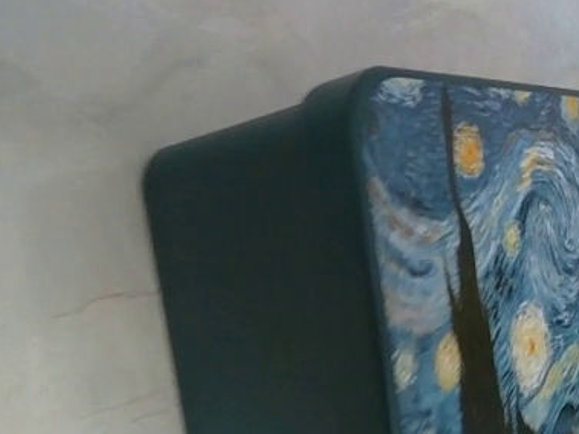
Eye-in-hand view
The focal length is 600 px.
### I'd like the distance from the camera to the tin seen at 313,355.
That's 11.9 cm.

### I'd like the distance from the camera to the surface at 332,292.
That's 11.3 cm.

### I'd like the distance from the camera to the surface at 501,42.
That's 32.2 cm.

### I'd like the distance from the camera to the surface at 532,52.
That's 35.0 cm.

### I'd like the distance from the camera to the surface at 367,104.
That's 11.0 cm.

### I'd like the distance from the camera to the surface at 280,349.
That's 12.6 cm.

